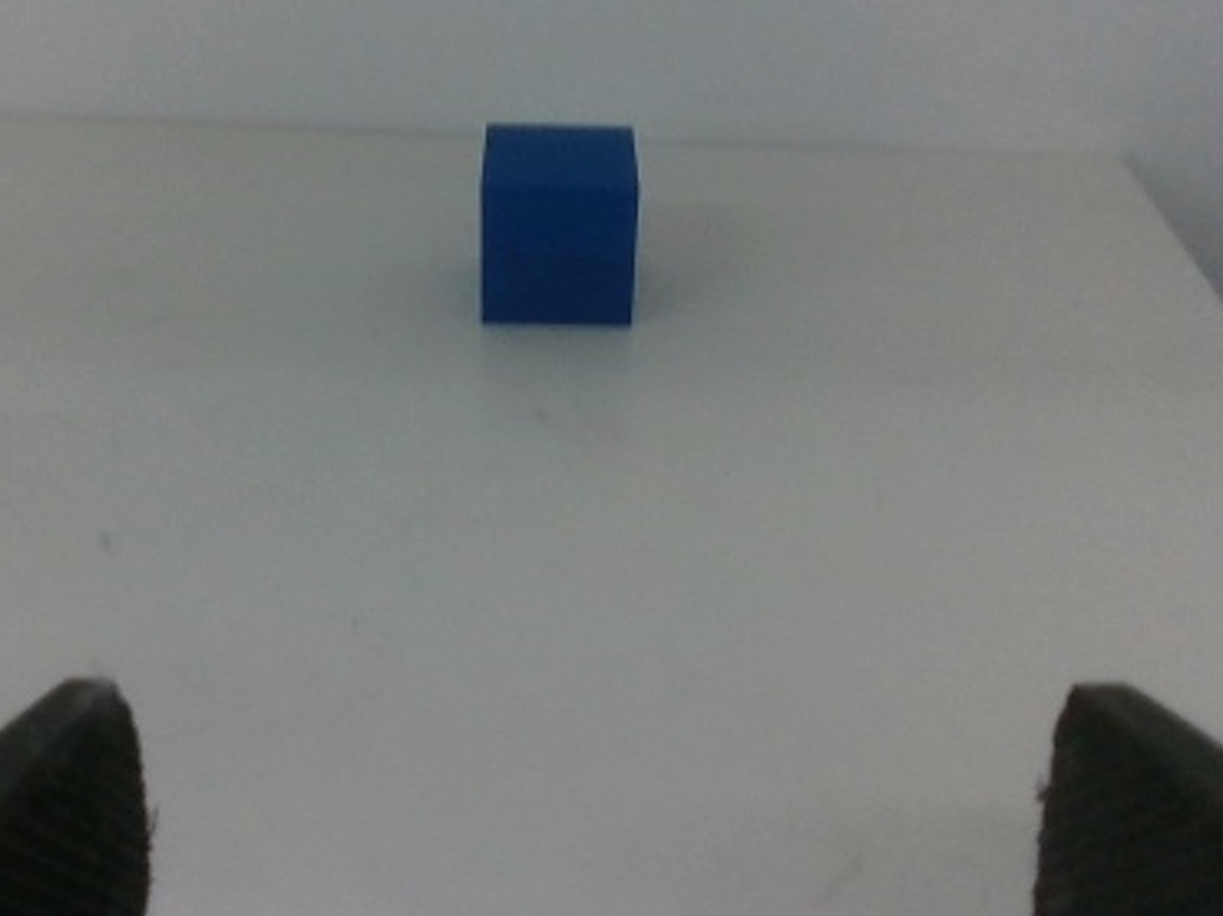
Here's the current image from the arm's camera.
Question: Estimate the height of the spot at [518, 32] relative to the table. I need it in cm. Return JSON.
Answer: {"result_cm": 4.5}

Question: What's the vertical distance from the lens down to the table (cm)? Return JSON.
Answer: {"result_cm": 23.9}

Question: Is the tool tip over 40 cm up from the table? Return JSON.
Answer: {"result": false}

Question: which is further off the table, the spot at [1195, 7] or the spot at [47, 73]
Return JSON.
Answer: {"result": "spot at [1195, 7]"}

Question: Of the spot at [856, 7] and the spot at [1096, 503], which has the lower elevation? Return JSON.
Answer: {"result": "spot at [1096, 503]"}

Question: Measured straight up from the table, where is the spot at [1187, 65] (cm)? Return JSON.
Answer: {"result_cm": 4.1}

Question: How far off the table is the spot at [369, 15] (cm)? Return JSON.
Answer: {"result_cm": 4.9}

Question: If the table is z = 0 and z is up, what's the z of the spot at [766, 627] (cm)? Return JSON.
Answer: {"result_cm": 0.0}

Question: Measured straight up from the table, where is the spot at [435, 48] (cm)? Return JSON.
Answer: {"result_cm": 3.6}

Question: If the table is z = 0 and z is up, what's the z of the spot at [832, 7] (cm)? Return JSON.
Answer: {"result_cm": 5.9}

